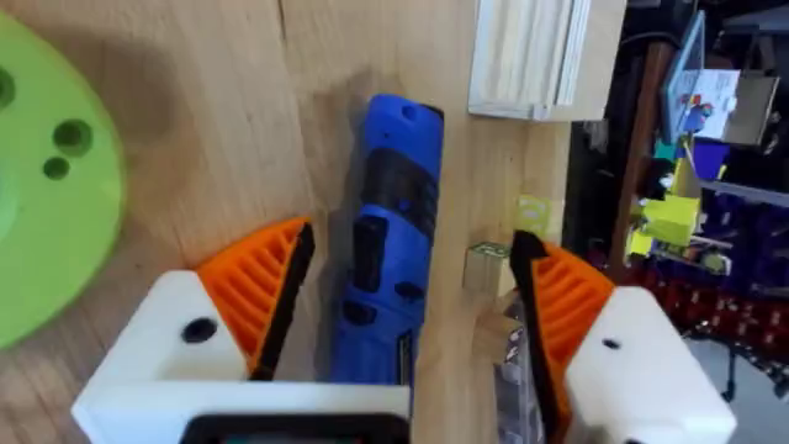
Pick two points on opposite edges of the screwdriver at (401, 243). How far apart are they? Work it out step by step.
Physical size: about 3.9 cm
Opposite edges: (352, 237), (431, 248)
Size in pixels = sqrt((431 - 352)^2 + (248 - 237)^2) = 80 px
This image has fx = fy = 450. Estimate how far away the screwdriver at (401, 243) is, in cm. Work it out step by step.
Distance = focal length * physical size / size in pixels = 450 * 3.9 / 80 = 21.9 cm
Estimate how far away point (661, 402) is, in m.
0.13
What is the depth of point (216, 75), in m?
0.16
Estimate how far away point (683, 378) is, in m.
0.14
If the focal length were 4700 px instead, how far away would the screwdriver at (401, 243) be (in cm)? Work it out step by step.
Distance = focal length * physical size / size in pixels = 4700 * 3.9 / 80 = 229.1 cm
